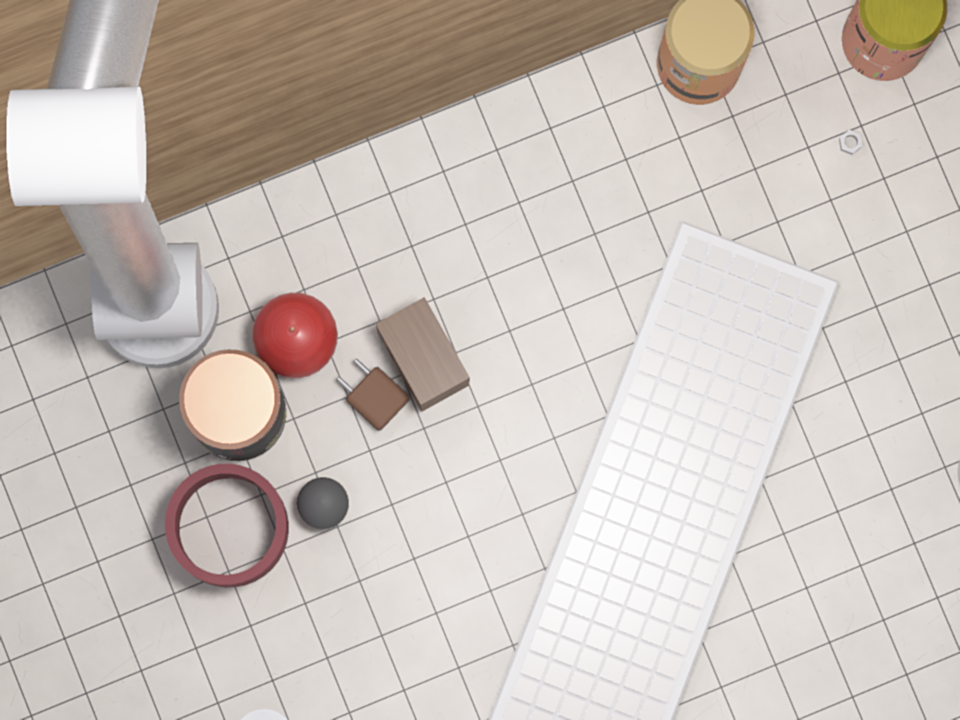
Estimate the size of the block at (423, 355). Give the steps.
Real span ~ 7.4 cm
Edges: (399, 311), (447, 397)
Span in the image = sqrt((447 - 399)**2 + (397 - 311)**2) = 98 px
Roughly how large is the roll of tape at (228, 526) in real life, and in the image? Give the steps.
Real span ~ 9.4 cm
Edges: (182, 481), (271, 569)
Span in the image = sqrt((271 - 182)**2 + (569 - 481)**2) = 125 px
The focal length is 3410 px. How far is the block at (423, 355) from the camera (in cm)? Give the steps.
Depth = focal length * real span / span in the image = 3410 * 7.4 / 98 = 257.5 cm
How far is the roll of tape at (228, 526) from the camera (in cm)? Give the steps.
Depth = focal length * real span / span in the image = 3410 * 9.4 / 125 = 256.4 cm
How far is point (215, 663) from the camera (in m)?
2.589
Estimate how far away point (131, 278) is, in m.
2.332
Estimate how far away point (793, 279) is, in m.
2.610
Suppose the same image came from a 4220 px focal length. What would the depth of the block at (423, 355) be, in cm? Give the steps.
Depth = focal length * real span / span in the image = 4220 * 7.4 / 98 = 318.7 cm
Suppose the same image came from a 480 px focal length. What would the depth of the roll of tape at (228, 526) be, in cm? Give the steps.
Depth = focal length * real span / span in the image = 480 * 9.4 / 125 = 36.1 cm
